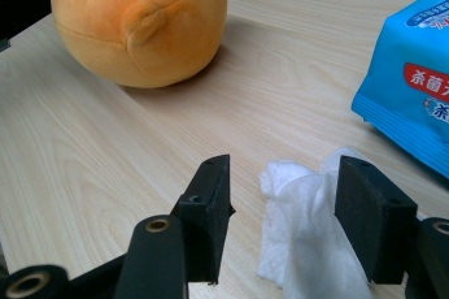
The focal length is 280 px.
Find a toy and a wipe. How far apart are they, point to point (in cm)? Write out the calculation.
Toy: at (144, 42), depth ≈ 19.1 cm
Wipe: at (443, 96), depth ≈ 11.9 cm
Offset in the image plane ≈ 16.4 cm
Depth offset = 19.1 - 11.9 = 7.2 cm
Total distance = √(offset in the image plane² + depth offset²) = √(16.4² + 7.2²) = 17.9 cm
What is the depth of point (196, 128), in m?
0.219
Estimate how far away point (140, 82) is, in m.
0.221
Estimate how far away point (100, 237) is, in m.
0.185
